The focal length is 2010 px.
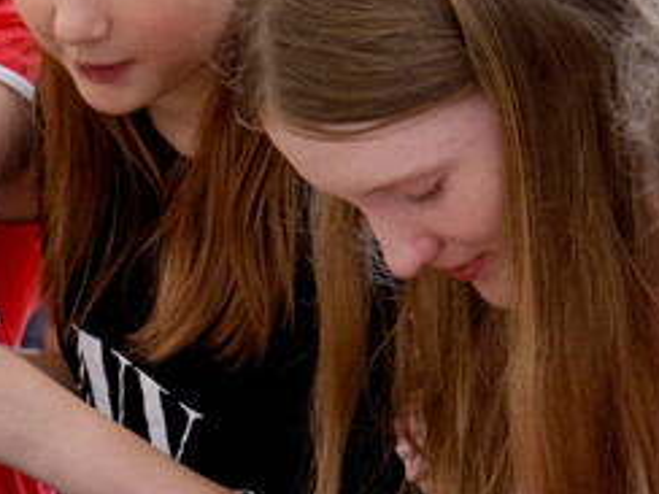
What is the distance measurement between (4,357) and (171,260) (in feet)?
0.56

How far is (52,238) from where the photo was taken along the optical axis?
1814 millimetres

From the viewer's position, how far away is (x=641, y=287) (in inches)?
53.0

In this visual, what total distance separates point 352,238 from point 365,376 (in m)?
0.11

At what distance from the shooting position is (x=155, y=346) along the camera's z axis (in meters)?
1.71

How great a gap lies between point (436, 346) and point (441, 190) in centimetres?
18

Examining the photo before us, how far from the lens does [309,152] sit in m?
1.29

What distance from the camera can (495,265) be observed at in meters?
1.35

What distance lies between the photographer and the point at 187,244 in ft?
5.53

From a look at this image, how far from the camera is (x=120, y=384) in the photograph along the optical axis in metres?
1.77

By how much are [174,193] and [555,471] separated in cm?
51

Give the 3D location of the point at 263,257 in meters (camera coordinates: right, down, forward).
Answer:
(-0.05, 0.01, 1.65)

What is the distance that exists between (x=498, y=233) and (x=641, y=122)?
25 cm

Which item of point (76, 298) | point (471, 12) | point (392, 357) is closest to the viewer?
point (471, 12)

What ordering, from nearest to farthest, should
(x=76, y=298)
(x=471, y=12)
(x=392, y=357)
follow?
(x=471, y=12), (x=392, y=357), (x=76, y=298)

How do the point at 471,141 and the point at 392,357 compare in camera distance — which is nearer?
the point at 471,141

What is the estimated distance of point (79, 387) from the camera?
1.85m

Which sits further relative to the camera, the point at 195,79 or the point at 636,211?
the point at 195,79

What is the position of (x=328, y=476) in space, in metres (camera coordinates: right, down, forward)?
(0.00, 0.18, 1.53)

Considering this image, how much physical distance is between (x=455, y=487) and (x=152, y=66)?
0.42 metres

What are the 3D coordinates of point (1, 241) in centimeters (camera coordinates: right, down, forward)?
(-34, -1, 206)

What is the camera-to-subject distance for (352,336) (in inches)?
59.5
